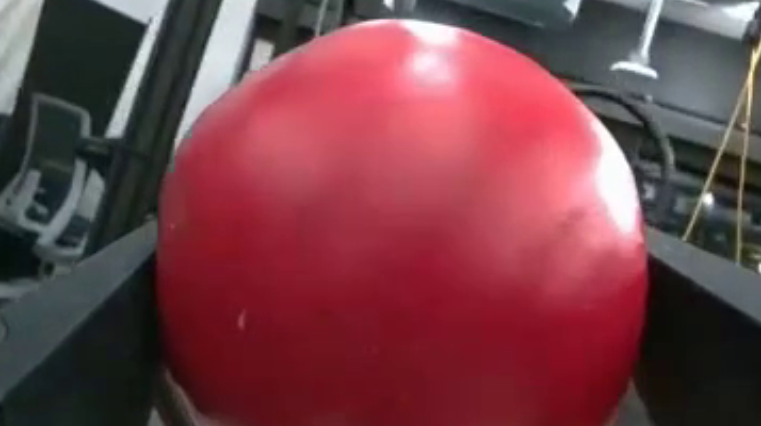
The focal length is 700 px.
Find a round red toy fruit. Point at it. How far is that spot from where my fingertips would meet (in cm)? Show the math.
Where the fingertips would meet: at (408, 259), depth: about 10.9 cm
Round red toy fruit: at (403, 277), depth: about 7.2 cm
Forward = object depth - fingertip depth = 7.2 - 10.9 = -3.7 cm
Right of the fingertips: about -0.4 cm
Down from the fingertips: about -0.4 cm
Distance = sqrt(forward^2 + right^2 + down^2) = sqrt((-3.7)^2 + (-0.4)^2 + (-0.4)^2) = 3.7 cm
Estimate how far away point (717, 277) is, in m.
0.085
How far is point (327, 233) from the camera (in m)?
0.073
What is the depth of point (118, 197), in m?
0.581
